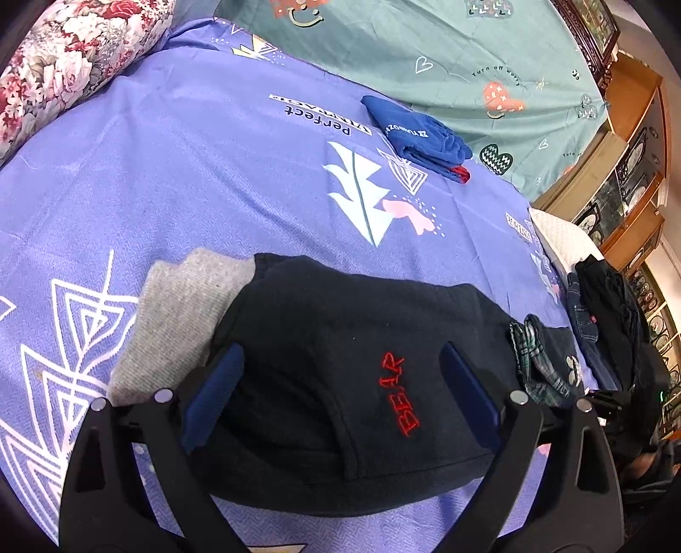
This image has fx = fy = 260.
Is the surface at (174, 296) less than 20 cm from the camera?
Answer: Yes
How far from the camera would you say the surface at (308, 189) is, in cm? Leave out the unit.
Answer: 24.8
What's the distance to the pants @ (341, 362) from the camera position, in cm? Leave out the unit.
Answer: 12.6
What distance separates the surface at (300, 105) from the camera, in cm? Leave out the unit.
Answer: 32.7
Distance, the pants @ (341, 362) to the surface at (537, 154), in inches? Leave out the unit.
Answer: 39.6
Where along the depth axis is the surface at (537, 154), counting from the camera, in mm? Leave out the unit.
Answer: 674
